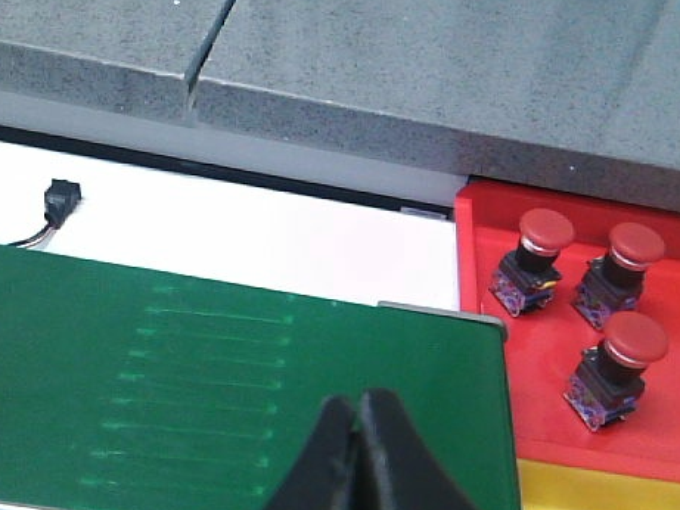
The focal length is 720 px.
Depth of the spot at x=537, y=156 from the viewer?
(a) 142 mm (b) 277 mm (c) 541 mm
(c) 541 mm
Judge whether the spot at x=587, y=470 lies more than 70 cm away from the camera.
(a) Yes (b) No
(b) No
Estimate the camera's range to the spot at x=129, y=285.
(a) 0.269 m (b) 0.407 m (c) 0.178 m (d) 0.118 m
(b) 0.407 m
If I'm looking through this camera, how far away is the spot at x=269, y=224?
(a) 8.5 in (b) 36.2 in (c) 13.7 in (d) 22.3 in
(d) 22.3 in
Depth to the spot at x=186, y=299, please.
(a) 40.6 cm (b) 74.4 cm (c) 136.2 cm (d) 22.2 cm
(a) 40.6 cm
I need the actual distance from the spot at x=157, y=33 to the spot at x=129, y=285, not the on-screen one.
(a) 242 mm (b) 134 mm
(a) 242 mm
